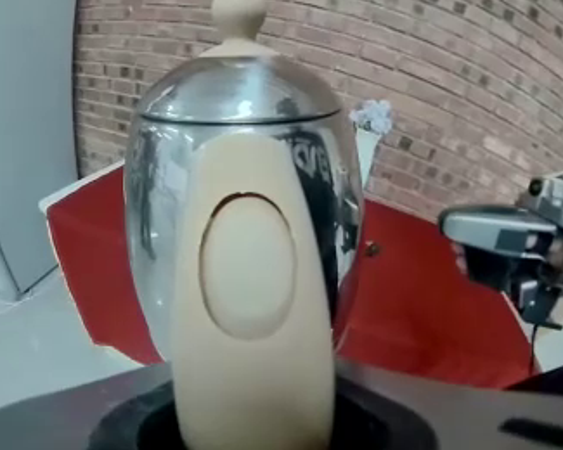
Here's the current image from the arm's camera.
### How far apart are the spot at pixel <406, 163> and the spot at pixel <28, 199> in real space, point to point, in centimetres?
Approximately 150.7 cm.

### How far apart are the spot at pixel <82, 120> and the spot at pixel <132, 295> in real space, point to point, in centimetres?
Approximately 103.1 cm.

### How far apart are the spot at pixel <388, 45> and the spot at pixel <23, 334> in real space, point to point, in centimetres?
Approximately 176.7 cm.

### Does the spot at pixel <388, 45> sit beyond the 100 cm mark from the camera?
No.

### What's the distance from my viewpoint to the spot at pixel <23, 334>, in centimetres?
Approximately 76.2 cm.

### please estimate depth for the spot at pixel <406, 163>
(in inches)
Approximately 34.1 in.

